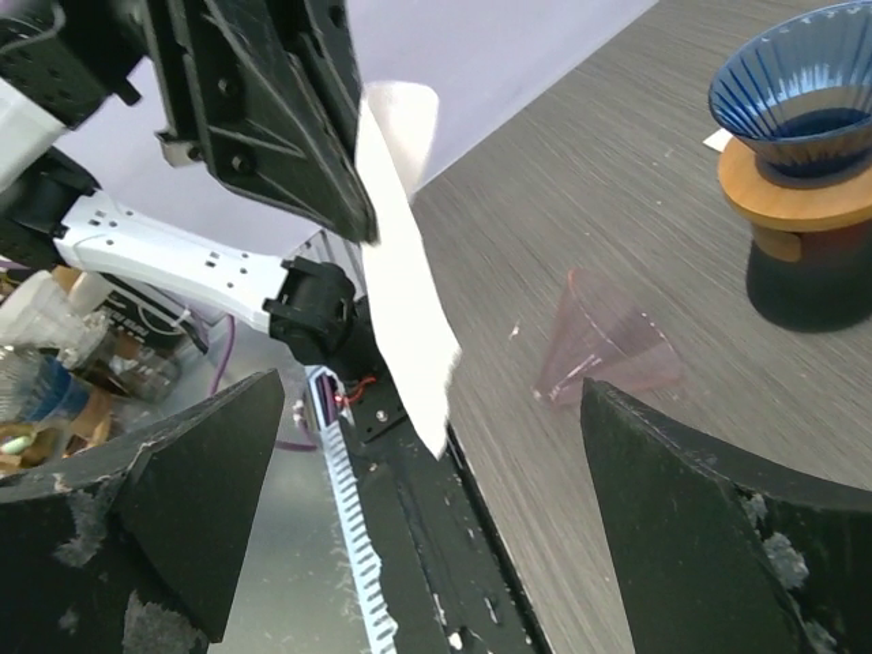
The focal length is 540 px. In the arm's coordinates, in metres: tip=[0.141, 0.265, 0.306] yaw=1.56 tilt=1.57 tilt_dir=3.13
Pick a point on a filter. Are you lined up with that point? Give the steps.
Filter: pixel (604, 339)
Where the gripper would land if lowered straight down: (664, 604)
Error right in the image ≈ 0.005 m, after correcting for the viewing angle (in raw pixels, the point is left of the landing spot)
Error up in the image ≈ 0.209 m
Image right, in the arm's axes = (cos(yaw), sin(yaw)) = (cos(1.56), sin(1.56)) = (0.011, 1.000)
Image up, in the arm's axes = (-sin(yaw), cos(yaw)) = (-1.000, 0.011)
Move = error right * image right + error up * image up = 0.005 * (0.011, 1.000) + 0.209 * (-1.000, 0.011) = (-0.209, 0.007) m
New position = tip + move = (0.141, 0.265) + (-0.209, 0.007) = (-0.068, 0.272) m
Distance to move = sqrt((-0.209)^2 + 0.007^2) = 0.209 m
Lined up (within 0.02 m)? 0.209 >= 0.02, so no
